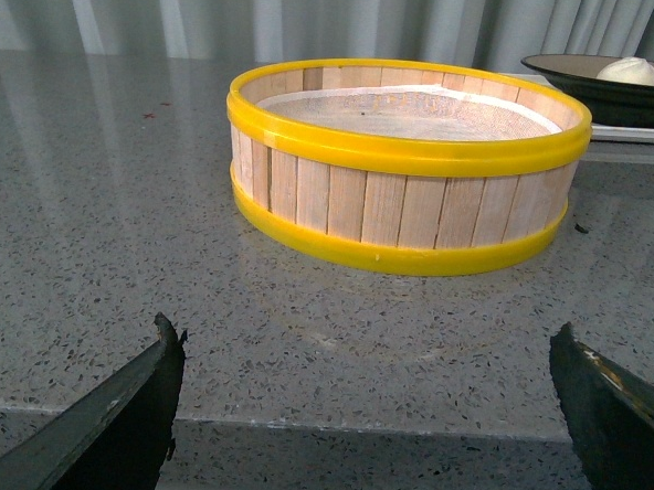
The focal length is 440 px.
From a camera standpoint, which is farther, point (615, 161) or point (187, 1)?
point (187, 1)

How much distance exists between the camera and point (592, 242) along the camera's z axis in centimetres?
25.9

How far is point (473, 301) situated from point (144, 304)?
0.489 feet

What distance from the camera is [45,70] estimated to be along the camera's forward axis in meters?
0.641

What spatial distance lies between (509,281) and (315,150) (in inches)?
4.58

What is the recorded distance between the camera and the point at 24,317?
0.181 m

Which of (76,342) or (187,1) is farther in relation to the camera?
(187,1)

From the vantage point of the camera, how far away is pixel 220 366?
0.164 m

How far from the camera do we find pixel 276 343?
6.89 inches

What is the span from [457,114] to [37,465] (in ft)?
1.200

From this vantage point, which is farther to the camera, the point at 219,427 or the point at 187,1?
the point at 187,1

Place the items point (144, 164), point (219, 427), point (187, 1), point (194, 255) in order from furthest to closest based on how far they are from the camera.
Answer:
point (187, 1) > point (144, 164) > point (194, 255) > point (219, 427)

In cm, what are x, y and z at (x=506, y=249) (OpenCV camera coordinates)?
(9.1, 0.3, 22.3)

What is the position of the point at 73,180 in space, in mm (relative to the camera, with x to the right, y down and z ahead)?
(-175, -44, 301)

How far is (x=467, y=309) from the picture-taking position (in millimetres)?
200

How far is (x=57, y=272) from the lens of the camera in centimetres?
20.9

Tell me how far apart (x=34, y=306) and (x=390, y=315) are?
0.507ft

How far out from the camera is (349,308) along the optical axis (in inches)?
7.74

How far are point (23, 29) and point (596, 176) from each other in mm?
864

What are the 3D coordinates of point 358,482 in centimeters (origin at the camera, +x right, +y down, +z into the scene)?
(1.1, 8.5, 15.4)

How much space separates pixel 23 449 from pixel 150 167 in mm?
292

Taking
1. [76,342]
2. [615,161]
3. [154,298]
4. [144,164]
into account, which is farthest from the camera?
[615,161]

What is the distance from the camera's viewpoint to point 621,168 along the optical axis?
376mm
